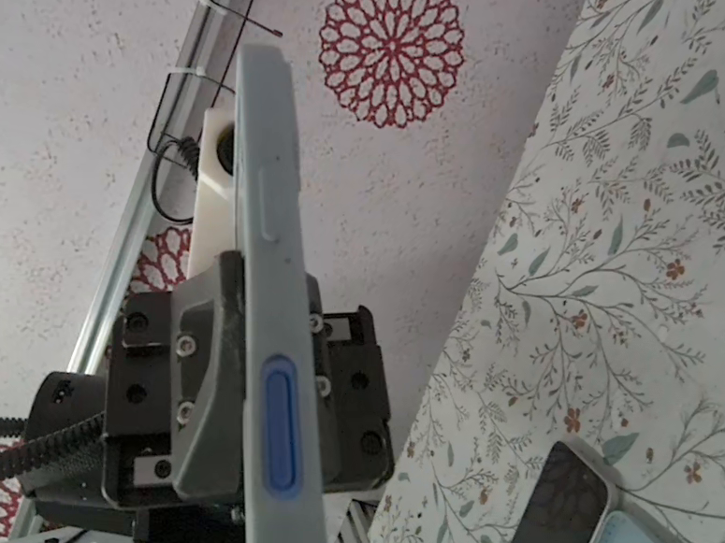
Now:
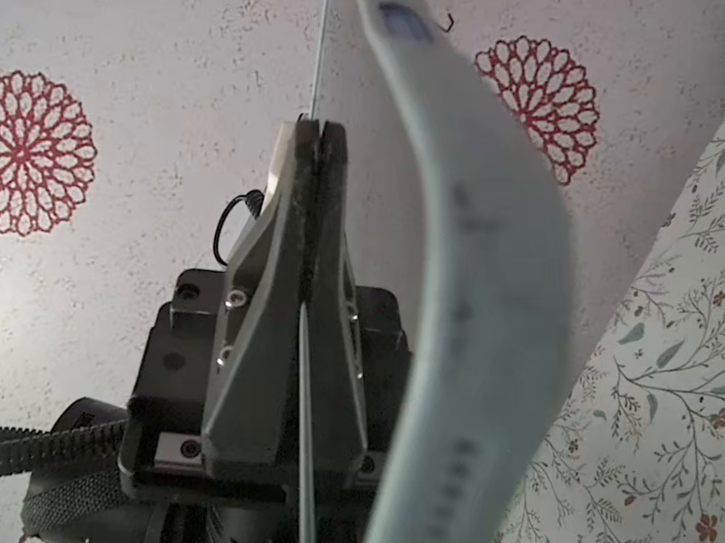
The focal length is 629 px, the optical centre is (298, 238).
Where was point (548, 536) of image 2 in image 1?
[450, 441]
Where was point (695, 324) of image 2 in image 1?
[558, 232]
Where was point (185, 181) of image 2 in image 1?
[60, 160]
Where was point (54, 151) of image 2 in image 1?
out of view
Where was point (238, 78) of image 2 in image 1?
[97, 43]
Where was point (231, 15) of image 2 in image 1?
out of view
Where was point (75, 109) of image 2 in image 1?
out of view
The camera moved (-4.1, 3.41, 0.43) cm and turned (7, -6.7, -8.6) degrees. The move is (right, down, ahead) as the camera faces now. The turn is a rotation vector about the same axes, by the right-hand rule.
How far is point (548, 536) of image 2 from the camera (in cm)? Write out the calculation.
In image 1: (450, 441)
Lens distortion: small, but non-square pixels can throw off triangulation
Depth ≈ 56.6 cm
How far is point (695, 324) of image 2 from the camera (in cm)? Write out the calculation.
In image 1: (558, 232)
Lens distortion: small
Without the rotation = (558, 232) rotated by (-7, 6.7, 8.6) degrees = (644, 358)
Disparity in x = 644 − 695 = -51 px
Pixels from centre = 644 − 298 = 346 px
Depth = (focal length × move right − pixels from centre × move ahead) ÷ disparity = (629 × (-4.1) − 346 × 0.43) ÷ (-51) = (-2578.9 − 148.78) ÷ (-51) = -2727.68 ÷ (-51) = 53.5 cm
